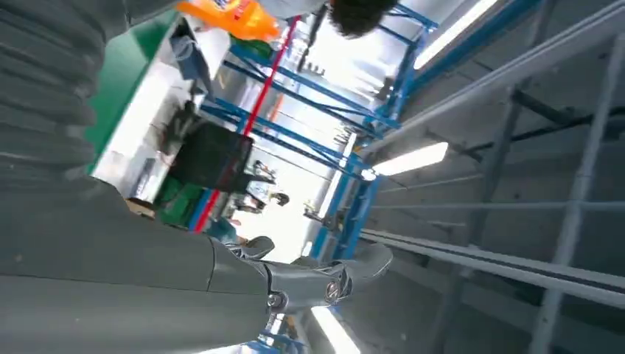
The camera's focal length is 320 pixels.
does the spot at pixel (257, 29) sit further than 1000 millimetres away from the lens No.
